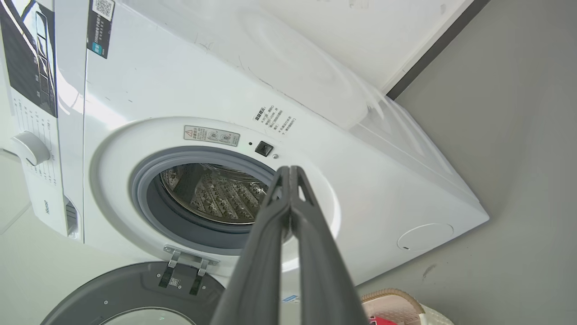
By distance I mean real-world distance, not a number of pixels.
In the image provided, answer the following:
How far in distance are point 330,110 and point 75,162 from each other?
426mm

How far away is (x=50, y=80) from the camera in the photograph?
0.27 metres

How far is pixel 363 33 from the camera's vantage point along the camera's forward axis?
754mm

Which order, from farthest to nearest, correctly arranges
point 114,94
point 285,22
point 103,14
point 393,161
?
point 285,22 > point 393,161 > point 114,94 > point 103,14

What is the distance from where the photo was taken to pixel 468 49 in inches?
26.37

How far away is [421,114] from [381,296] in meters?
0.58

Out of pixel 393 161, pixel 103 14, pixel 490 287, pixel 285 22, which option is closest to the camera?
pixel 103 14

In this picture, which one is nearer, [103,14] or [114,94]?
[103,14]

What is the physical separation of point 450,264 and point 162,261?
2.266ft

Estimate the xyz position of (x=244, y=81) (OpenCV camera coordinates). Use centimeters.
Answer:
(-4.9, -9.2, 26.2)

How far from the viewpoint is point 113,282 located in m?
0.48

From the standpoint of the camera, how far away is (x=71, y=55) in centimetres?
24.9

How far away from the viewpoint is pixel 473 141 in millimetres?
550

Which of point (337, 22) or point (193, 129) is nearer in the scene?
point (193, 129)

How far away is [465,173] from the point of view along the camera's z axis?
533mm

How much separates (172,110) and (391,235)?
18.27 inches

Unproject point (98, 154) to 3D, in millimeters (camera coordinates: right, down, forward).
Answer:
(-308, -7, 355)

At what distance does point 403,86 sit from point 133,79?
89.2cm

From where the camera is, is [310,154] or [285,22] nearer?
[310,154]

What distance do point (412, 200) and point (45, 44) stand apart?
0.56 m

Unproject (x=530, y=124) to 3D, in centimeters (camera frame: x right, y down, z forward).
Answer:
(52.4, -7.4, 44.9)

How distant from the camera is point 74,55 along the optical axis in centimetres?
24.9

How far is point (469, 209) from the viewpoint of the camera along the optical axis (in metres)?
0.41
